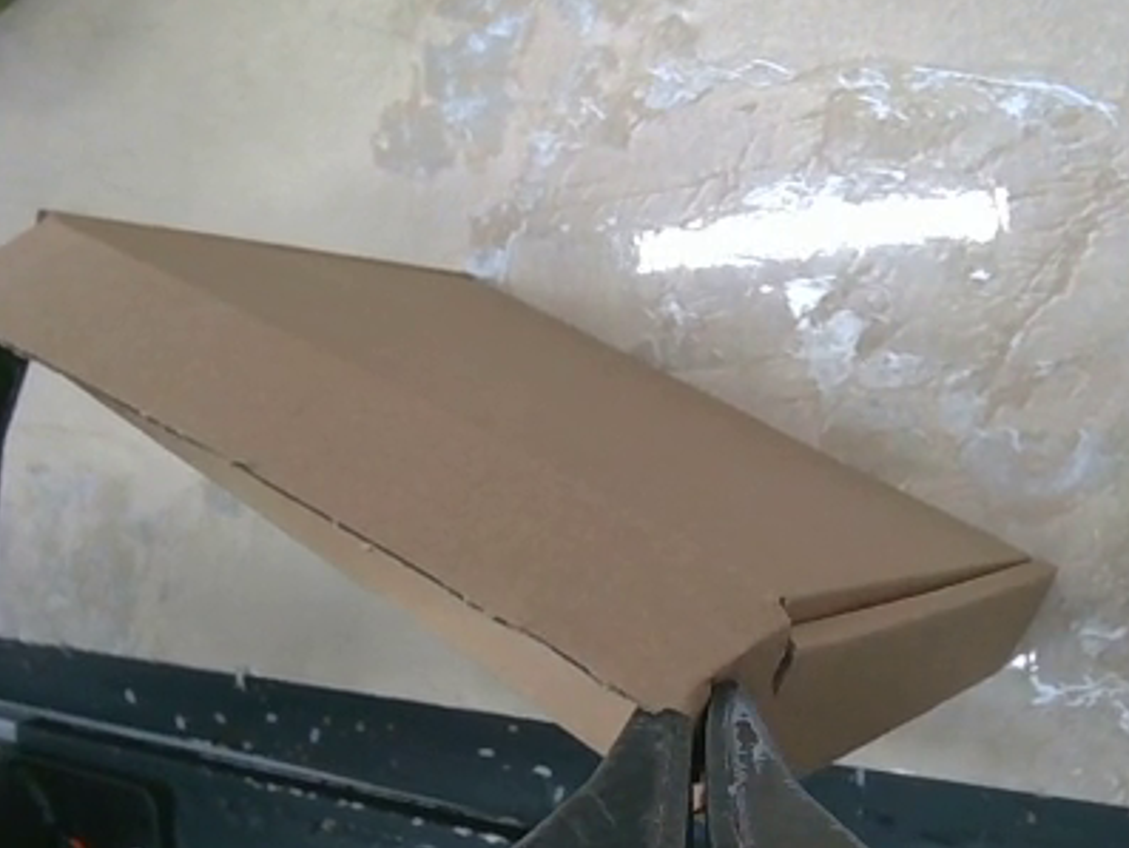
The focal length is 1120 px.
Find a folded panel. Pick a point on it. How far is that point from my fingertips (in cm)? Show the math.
Where the fingertips would meet: pixel (700, 715), depth ≈ 14.9 cm
Folded panel: pixel (518, 465), depth ≈ 19.0 cm
Ahead = object depth - fingertip depth = 19.0 - 14.9 = 4.1 cm
Right of the fingertips ≈ -3.1 cm
Down from the fingertips ≈ -3.7 cm
Distance = √(ahead² + right² + down²) = √(4.1² + (-3.1)² + (-3.7)²) = 6.3 cm
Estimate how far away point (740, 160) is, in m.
0.292
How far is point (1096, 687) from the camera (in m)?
0.261
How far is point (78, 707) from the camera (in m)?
0.513
